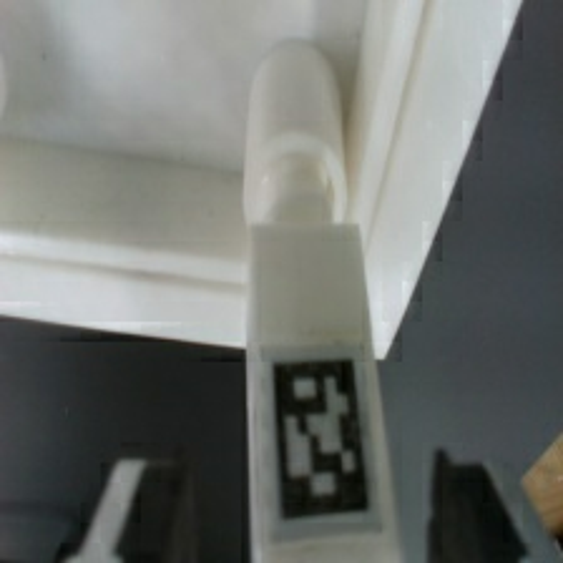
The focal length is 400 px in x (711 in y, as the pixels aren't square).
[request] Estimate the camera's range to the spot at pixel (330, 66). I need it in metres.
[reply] 0.136 m.
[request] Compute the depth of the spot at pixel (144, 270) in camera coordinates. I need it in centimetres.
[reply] 14.2 cm.
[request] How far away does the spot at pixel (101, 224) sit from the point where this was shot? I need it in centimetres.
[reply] 14.0 cm.
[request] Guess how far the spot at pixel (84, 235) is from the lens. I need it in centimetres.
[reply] 13.7 cm.
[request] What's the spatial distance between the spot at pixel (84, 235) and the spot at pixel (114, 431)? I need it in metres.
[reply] 0.146 m.
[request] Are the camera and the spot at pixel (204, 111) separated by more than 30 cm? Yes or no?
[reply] No.
